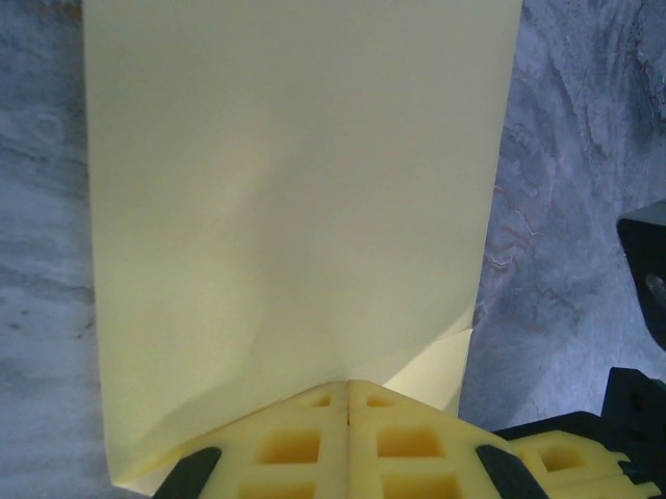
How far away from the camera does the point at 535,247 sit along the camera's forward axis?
0.508 feet

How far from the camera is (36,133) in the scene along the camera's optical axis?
0.052 meters

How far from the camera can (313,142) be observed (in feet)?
0.263

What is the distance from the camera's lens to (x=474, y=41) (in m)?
0.111

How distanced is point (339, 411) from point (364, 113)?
0.199ft

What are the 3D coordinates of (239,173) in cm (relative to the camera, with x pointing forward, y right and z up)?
(7.1, -1.7, 1.3)

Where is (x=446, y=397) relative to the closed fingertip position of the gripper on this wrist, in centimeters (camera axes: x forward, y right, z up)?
(3.2, 3.2, -1.0)

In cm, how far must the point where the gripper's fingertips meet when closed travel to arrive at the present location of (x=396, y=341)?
2.2

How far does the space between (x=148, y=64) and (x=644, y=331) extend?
1.191ft

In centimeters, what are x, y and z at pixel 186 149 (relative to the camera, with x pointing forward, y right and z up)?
(6.4, -2.4, 1.6)

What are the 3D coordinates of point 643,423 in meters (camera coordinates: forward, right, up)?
(0.121, 0.092, -0.052)

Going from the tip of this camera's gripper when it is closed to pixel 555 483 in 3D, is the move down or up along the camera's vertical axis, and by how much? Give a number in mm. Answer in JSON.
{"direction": "down", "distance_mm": 23}

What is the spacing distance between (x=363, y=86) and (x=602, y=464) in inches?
4.31

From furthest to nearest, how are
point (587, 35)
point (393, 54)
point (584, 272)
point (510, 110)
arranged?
point (584, 272)
point (587, 35)
point (510, 110)
point (393, 54)

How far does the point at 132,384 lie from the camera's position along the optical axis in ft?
0.209

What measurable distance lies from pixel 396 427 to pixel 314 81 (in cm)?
6.6

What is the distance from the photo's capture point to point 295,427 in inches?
2.80

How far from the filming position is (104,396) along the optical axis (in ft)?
0.201

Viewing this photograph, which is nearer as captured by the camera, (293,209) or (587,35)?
(293,209)

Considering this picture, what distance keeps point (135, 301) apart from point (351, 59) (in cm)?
6.2

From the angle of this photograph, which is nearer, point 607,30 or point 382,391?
point 382,391

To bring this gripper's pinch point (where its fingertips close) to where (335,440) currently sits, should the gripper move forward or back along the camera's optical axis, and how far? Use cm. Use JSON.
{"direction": "back", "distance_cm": 2.7}

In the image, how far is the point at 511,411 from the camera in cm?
16.1

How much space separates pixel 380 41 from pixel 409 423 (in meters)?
0.077

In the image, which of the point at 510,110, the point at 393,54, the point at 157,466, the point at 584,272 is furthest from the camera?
the point at 584,272

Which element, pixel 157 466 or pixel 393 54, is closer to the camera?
pixel 157 466

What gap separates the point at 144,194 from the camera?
6.1 centimetres
